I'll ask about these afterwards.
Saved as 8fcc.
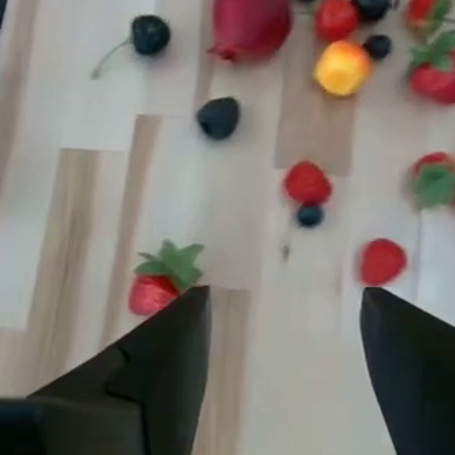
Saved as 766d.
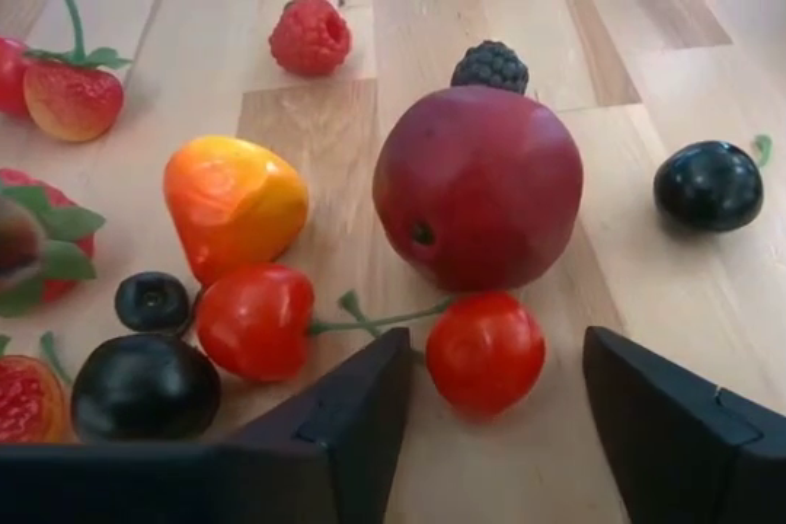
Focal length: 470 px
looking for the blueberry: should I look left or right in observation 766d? left
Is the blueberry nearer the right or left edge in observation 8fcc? right
